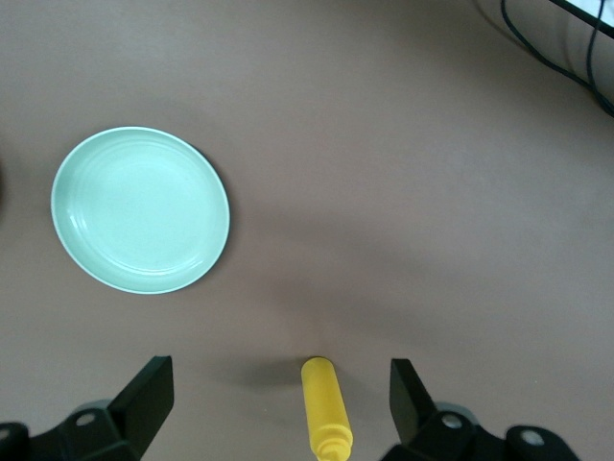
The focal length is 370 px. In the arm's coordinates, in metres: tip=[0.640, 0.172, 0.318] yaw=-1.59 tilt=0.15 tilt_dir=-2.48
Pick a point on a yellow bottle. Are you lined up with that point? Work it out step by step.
Yellow bottle: pixel (326, 408)
Going straight down, the gripper lands at: (274, 221)
Gap right in the picture: about 0.053 m
Gap up in the picture: about -0.204 m
Picture right, in the arm's axes = (cos(yaw), sin(yaw)) = (cos(-1.59), sin(-1.59)) = (-0.019, -1.000)
Picture up, in the arm's axes = (-sin(yaw), cos(yaw)) = (1.000, -0.019)
Move = gap right * picture right + gap up * picture up = 0.053 * (-0.019, -1.000) + (-0.204) * (1.000, -0.019) = (-0.205, -0.049) m
Goal = tip + move = (0.640, 0.172) + (-0.205, -0.049) = (0.435, 0.123) m
Length of the move = sqrt((-0.205)^2 + (-0.049)^2) = 0.211 m
Lined up (within 0.02 m)? 0.211 >= 0.02, so no
